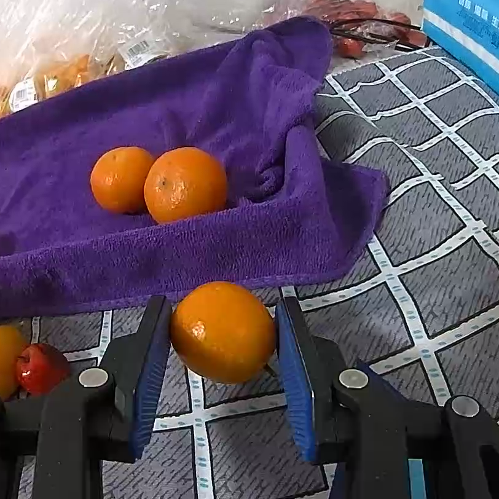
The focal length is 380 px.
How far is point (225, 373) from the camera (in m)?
0.101
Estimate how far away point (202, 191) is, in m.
0.169
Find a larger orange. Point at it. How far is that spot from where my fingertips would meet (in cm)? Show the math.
Where the fingertips would meet: pixel (226, 315), depth ≈ 12.9 cm
Larger orange: pixel (223, 332), depth ≈ 10.0 cm
Forward = object depth - fingertip depth = 10.0 - 12.9 = -2.9 cm
Right of the fingertips ≈ -0.1 cm
Down from the fingertips ≈ -0.3 cm
Total distance = √(forward² + right² + down²) = √((-2.9)² + (-0.1)² + (-0.3)²) = 2.9 cm
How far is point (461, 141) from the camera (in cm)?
18.0
